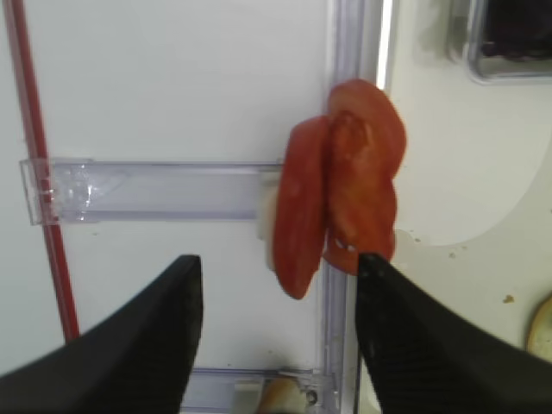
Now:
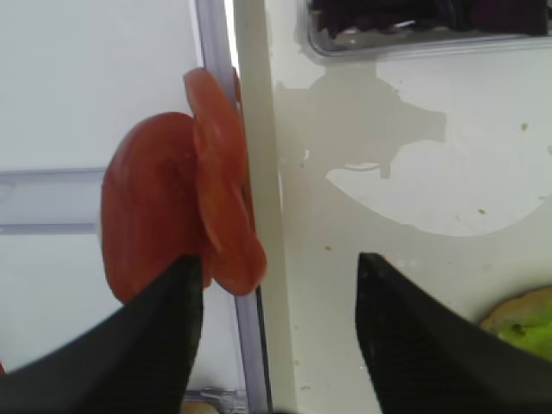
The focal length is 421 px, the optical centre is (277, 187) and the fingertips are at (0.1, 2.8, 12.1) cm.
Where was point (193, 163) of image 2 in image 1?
[328, 161]
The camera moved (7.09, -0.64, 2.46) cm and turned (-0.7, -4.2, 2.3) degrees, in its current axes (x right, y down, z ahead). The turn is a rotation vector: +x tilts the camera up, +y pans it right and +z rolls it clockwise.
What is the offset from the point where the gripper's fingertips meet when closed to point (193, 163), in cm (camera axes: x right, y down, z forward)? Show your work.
Same point in image 1: (328, 161)
Lens distortion: small
Without the rotation = (328, 161) rotated by (0.7, 4.2, -2.3) degrees = (358, 153)
Disparity in x = 358 - 193 = 165 px
Pixels from centre = 358 - 277 = 81 px
Depth = (focal length * move right - pixels from centre * move ahead) / disparity = (421 * 7.09 - 81 * 2.46) / 165 = (2984.89 - 199.26) / 165 = 2785.63 / 165 = 16.9 cm
Right of the camera = (x - centre x) * depth / focal length = (193 - 277) * 16.9 / 421 = -3.4 cm
Down from the camera = (y - centre y) * depth / focal length = (163 - 187) * 16.9 / 421 = -1.0 cm
Offset = (right, down, depth) - fingertips = (-3.4, -1.0, 16.9) - (0.1, 2.8, 12.1) = (-3.5, -3.8, 4.8) cm
Is that point where the fingertips would close? no
